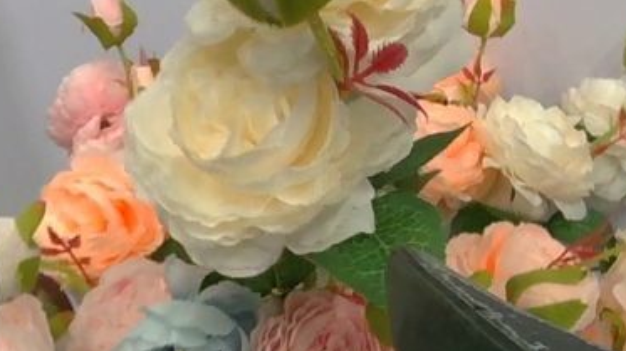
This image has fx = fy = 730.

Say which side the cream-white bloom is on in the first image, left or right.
right
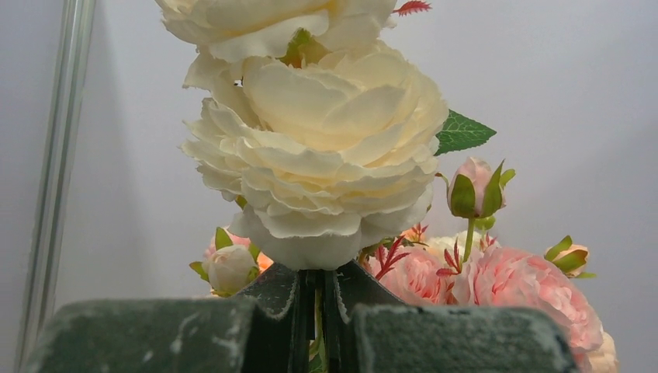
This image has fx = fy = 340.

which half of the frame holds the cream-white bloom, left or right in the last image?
left
